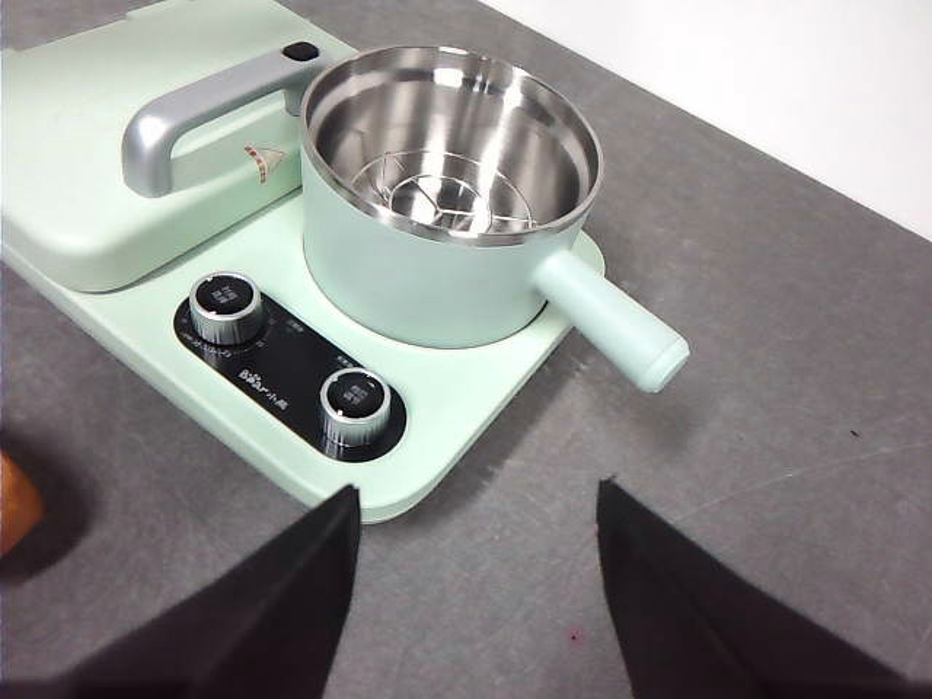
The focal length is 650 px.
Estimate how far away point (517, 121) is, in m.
0.386
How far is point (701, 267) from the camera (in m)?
0.544
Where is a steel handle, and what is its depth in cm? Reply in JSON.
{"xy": [176, 112], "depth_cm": 32.5}
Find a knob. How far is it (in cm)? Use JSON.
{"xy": [227, 316], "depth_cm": 32.1}
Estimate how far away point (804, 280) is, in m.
0.561
